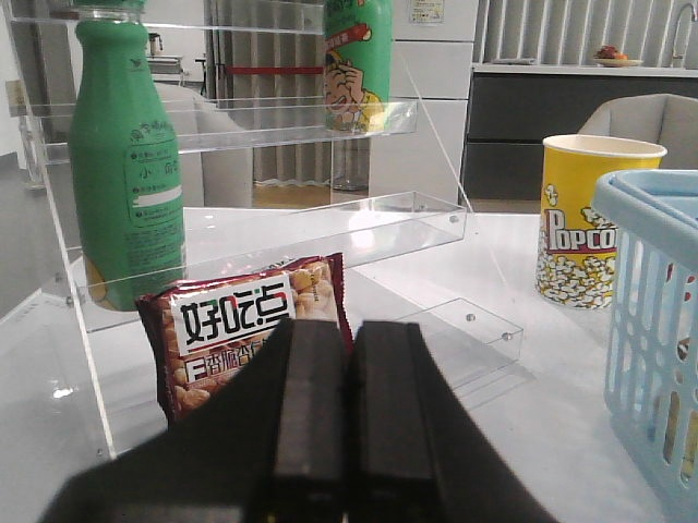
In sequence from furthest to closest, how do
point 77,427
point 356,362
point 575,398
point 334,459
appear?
point 575,398 → point 77,427 → point 356,362 → point 334,459

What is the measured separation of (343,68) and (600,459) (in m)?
0.380

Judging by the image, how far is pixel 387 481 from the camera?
0.227 feet

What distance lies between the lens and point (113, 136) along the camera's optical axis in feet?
1.045

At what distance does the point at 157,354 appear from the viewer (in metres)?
0.322

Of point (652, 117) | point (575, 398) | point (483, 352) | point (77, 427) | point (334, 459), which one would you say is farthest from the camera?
point (652, 117)

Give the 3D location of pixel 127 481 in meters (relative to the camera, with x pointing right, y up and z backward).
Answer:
(-0.025, -0.028, -0.061)

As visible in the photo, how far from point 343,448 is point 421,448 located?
0.037ft

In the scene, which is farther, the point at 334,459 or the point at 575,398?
the point at 575,398

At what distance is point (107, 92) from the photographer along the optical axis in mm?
318

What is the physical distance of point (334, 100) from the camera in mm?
508

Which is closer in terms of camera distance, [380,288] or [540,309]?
[540,309]

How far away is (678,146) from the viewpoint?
1.574m

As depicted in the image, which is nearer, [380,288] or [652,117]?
[380,288]

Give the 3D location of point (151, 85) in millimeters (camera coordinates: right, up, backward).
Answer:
(-124, 95, -336)

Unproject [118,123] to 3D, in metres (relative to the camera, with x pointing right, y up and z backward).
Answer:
(-0.137, 0.067, -0.319)

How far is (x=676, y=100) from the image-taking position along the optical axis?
1.600 metres

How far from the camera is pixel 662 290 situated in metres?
0.322

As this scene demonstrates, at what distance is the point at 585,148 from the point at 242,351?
46.5cm

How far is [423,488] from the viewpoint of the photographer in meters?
0.068

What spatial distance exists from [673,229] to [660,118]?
158.5cm

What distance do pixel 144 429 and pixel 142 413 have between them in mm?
21

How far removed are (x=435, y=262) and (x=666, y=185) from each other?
357 millimetres
